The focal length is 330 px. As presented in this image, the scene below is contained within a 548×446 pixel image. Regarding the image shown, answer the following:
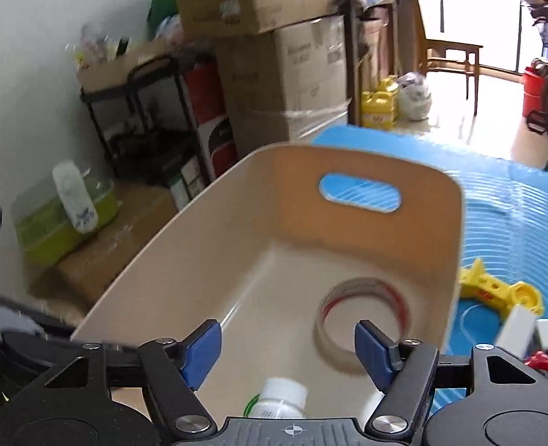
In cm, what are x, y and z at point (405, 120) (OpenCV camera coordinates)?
(68.1, -55.4, 161.1)

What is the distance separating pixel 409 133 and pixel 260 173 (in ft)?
4.662

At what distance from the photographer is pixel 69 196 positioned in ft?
2.459

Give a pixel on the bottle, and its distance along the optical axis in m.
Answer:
[281,397], 0.193 m

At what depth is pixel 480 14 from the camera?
2027 millimetres

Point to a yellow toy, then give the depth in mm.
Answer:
[500,289], 259 mm

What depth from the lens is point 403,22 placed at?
1.573 m

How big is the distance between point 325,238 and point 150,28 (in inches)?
49.43

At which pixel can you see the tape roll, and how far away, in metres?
(322,334), 0.270 metres

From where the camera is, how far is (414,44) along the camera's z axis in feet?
5.377

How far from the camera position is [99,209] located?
831 millimetres

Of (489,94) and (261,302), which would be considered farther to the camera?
(489,94)

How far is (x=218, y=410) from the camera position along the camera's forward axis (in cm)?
23.7

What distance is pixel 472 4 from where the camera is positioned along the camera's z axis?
6.588ft

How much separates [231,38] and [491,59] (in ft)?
8.591

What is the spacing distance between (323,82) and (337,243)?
827mm

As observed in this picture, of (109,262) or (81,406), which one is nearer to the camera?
(81,406)

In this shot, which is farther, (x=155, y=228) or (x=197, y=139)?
(x=197, y=139)

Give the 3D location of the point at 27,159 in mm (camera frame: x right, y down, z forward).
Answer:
(-821, -229, 874)

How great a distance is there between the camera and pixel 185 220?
26.1 centimetres
